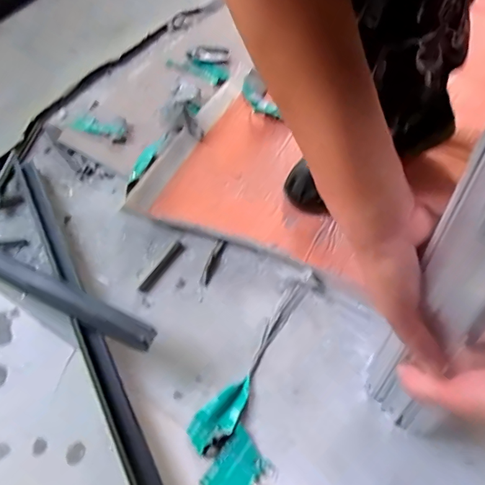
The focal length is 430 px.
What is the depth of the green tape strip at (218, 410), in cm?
43.6
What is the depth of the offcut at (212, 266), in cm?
53.8
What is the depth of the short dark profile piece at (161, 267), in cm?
53.6
